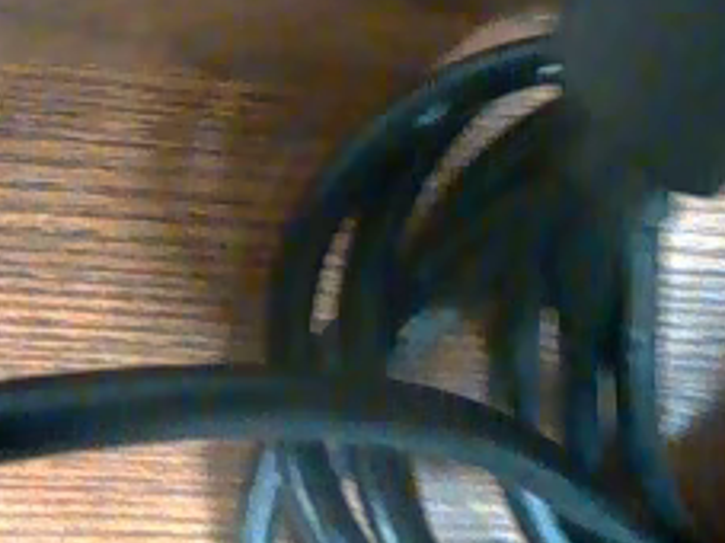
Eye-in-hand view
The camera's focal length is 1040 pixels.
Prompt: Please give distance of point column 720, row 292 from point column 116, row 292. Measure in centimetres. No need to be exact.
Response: 8 cm

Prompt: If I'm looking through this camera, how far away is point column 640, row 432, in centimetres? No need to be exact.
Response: 13 cm

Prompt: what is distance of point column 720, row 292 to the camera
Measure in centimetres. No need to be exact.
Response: 15 cm

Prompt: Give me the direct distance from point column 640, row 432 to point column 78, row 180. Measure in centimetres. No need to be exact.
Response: 8 cm

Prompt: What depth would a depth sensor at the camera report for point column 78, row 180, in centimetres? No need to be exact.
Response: 13 cm

